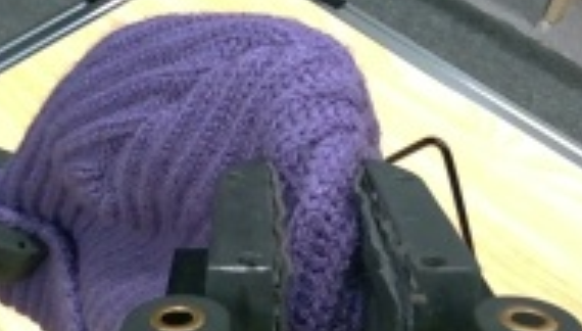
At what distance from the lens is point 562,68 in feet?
4.559

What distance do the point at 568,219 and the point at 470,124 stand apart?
9.6 cm

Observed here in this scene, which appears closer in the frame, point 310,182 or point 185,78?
point 310,182

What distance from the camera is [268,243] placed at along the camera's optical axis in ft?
0.266

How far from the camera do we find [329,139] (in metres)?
0.118

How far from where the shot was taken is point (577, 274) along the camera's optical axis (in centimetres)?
42.0

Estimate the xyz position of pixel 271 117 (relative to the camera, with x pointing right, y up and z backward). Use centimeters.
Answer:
(-0.4, 0.9, -12.7)

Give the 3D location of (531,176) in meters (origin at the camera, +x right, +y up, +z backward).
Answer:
(0.164, -0.007, -0.465)

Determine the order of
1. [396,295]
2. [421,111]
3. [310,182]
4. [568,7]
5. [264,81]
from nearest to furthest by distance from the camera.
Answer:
[396,295] → [310,182] → [264,81] → [421,111] → [568,7]

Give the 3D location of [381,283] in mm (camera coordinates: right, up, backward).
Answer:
(11, -15, -86)

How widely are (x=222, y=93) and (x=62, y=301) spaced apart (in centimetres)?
10.2

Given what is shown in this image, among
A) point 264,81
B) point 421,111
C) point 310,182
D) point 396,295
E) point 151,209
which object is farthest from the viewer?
point 421,111

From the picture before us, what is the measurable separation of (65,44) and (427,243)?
19.40 inches

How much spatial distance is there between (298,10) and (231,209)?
0.489m

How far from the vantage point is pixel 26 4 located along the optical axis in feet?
4.796

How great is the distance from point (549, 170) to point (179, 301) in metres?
0.443

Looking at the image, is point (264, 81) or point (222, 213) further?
point (264, 81)

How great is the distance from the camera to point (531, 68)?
1.387 metres

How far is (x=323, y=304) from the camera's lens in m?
0.094

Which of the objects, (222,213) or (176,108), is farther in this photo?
(176,108)

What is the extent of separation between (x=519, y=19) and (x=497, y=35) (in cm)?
7.3

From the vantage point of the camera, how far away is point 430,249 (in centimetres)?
8.1

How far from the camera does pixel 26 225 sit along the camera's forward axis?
0.703 feet
